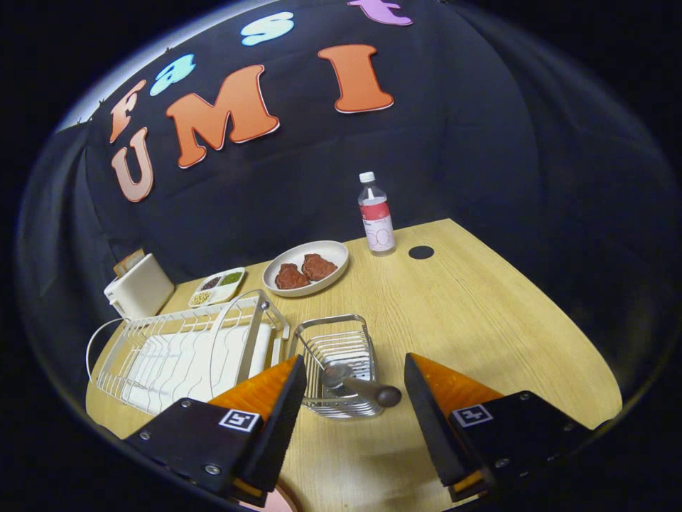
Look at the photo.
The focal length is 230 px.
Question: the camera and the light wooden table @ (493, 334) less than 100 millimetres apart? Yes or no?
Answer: No.

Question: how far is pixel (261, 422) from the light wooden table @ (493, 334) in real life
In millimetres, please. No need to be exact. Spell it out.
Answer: Two hundred seventy-one millimetres.

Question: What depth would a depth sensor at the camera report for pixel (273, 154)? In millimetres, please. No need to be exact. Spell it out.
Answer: Five hundred thirty-five millimetres.

